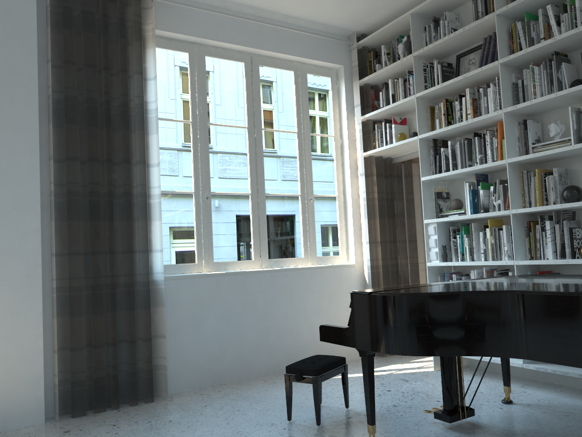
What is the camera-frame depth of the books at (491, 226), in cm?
395.0
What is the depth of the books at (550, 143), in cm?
354.1
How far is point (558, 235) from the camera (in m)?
3.534
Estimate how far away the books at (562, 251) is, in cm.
347.7
